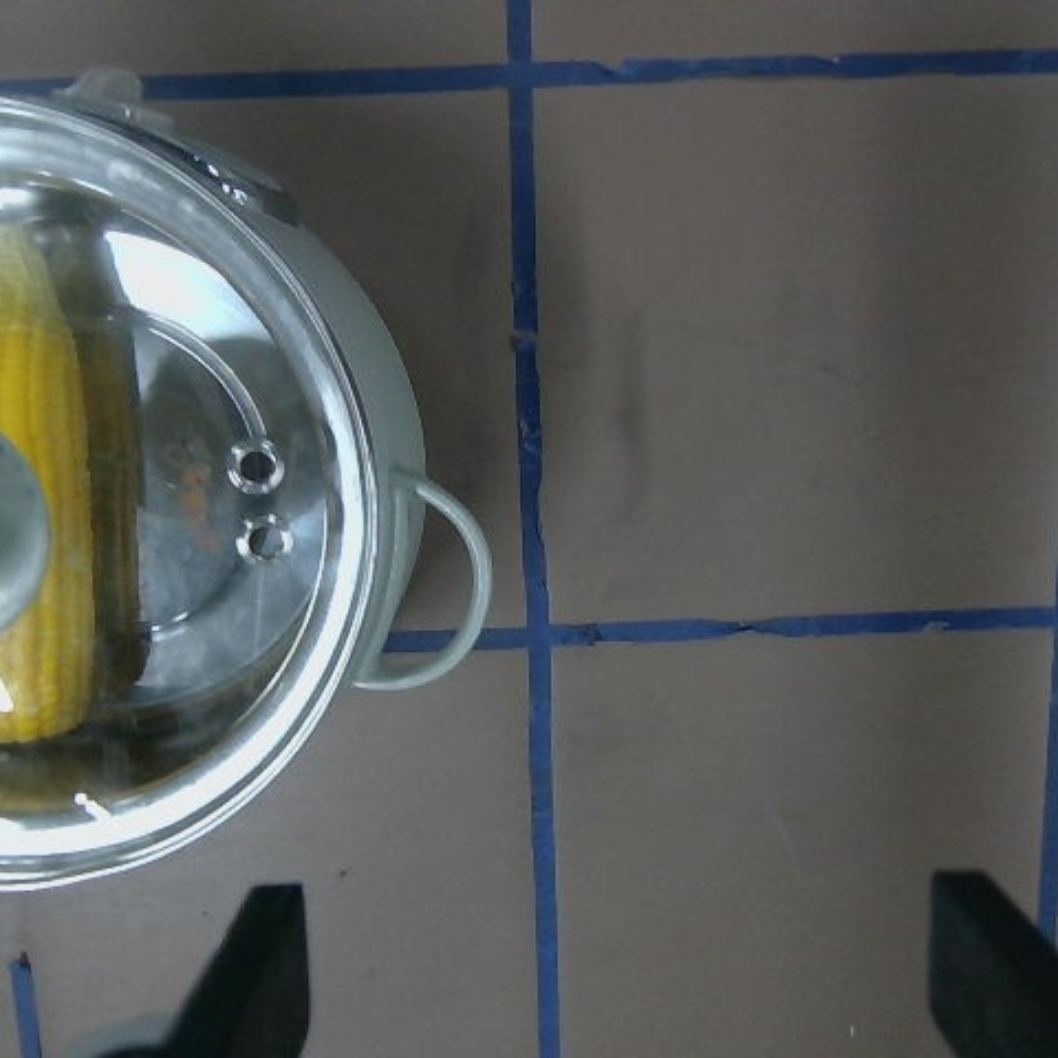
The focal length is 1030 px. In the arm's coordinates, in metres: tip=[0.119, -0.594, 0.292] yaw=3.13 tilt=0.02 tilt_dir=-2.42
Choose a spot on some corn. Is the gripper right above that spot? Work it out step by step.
Corn: at (18, 684)
Spot straight below the gripper: (552, 597)
Offset right in the picture ≈ -0.192 m
Offset up in the picture ≈ -0.012 m
Picture right, in the arm's axes = (cos(yaw), sin(yaw)) = (cos(3.13), sin(3.13)) = (-1.000, 0.012)
Picture up, in the arm's axes = (-sin(yaw), cos(yaw)) = (-0.012, -1.000)
Move = offset right × picture right + offset up × picture up = -0.192 × (-1.000, 0.012) + (-0.012) × (-0.012, -1.000) = (0.192, 0.010) m
New position = tip + move = (0.119, -0.594) + (0.192, 0.010) = (0.311, -0.584) m
Length of the move = √(0.192² + 0.010²) = 0.192 m
Lined up (within 0.02 m)? 0.192 ≥ 0.02, so no
